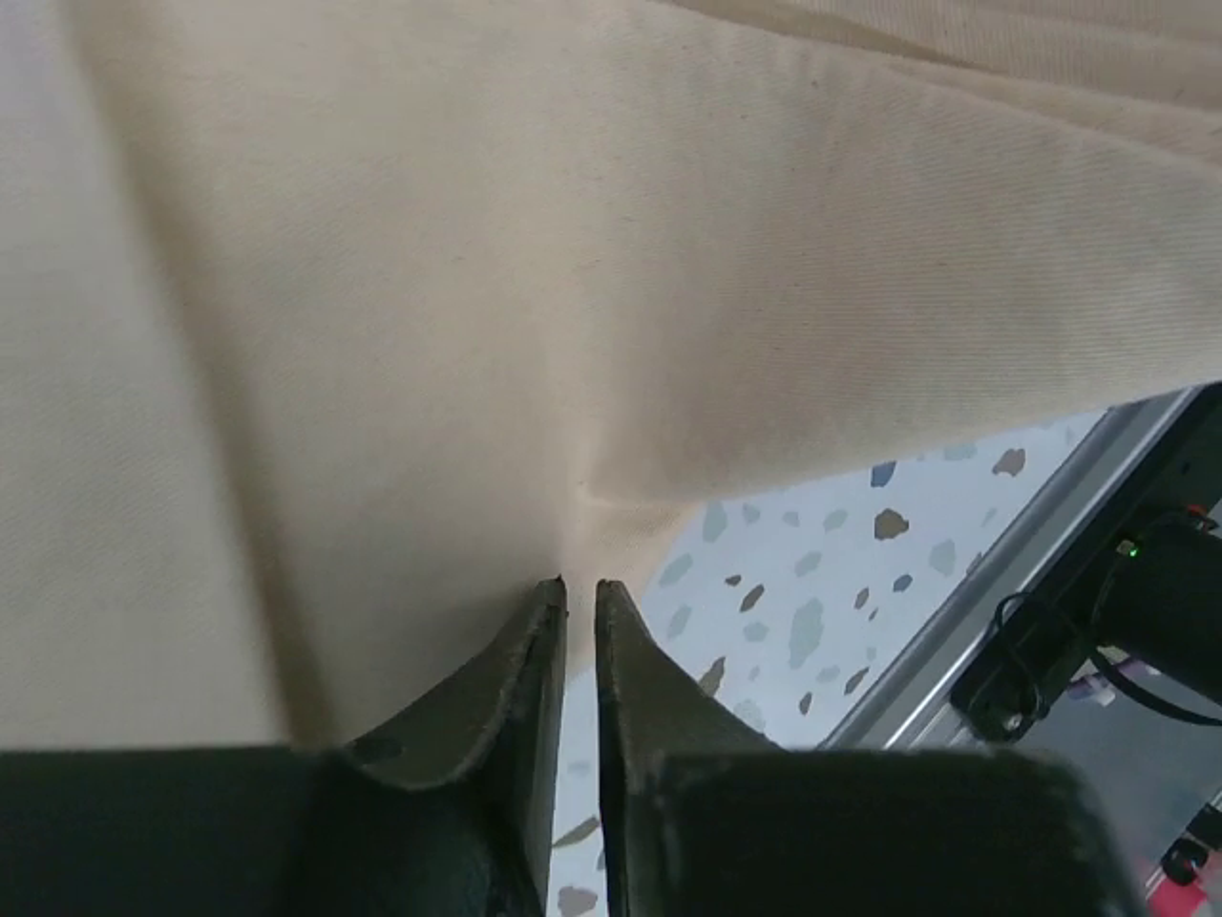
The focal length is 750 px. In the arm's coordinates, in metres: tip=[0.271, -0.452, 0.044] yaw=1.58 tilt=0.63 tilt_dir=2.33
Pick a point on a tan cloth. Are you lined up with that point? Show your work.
Tan cloth: at (405, 300)
Going straight down, the gripper lands at: (537, 536)
Offset right in the image ≈ -0.022 m
Offset up in the image ≈ 0.054 m
Image right, in the arm's axes = (cos(yaw), sin(yaw)) = (cos(1.58), sin(1.58)) = (-0.009, 1.000)
Image up, in the arm's axes = (-sin(yaw), cos(yaw)) = (-1.000, -0.009)
Move = offset right × image right + offset up × image up = -0.022 × (-0.009, 1.000) + 0.054 × (-1.000, -0.009) = (-0.054, -0.022) m
Target = tip + move = (0.271, -0.452) + (-0.054, -0.022) = (0.217, -0.474) m
Length of the move = √((-0.054)² + (-0.022)²) = 0.058 m
Lined up (within 0.02 m)? 0.058 ≥ 0.02, so no
